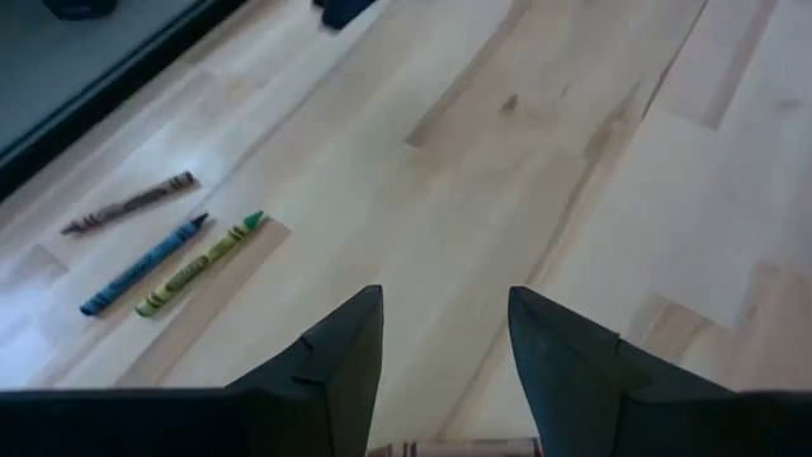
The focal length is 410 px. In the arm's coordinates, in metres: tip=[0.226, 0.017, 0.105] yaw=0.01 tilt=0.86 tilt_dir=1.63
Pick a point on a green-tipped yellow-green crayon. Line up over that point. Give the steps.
Green-tipped yellow-green crayon: at (161, 296)
Where the gripper would land: (444, 380)
Gap right in the image ≈ -0.168 m
Gap up in the image ≈ 0.051 m
Image right, in the arm's axes = (cos(yaw), sin(yaw)) = (cos(0.01), sin(0.01)) = (1.000, 0.010)
Image up, in the arm's axes = (-sin(yaw), cos(yaw)) = (-0.010, 1.000)
Move = gap right * image right + gap up * image up = -0.168 * (1.000, 0.010) + 0.051 * (-0.010, 1.000) = (-0.169, 0.049) m
Goal = tip + move = (0.226, 0.017) + (-0.169, 0.049) = (0.057, 0.066) m
Distance to move = sqrt((-0.169)^2 + 0.049^2) = 0.176 m
Lined up already (within 0.02 m)? 0.176 >= 0.02, so no
